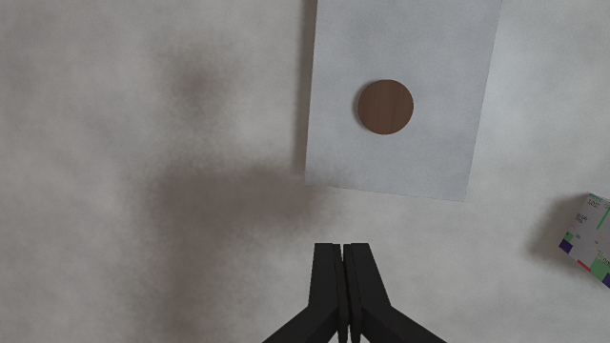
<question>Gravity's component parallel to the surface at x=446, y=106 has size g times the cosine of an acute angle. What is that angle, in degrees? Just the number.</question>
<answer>90</answer>
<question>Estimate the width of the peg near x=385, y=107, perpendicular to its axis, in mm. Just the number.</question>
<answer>31</answer>
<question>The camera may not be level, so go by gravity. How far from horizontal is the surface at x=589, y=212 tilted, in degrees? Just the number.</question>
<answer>90</answer>
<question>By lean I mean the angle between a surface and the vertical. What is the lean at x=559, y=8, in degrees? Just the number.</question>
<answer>90</answer>
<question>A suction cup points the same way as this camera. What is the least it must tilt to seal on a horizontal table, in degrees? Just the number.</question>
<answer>16</answer>
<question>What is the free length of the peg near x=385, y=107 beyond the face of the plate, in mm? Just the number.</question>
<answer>10</answer>
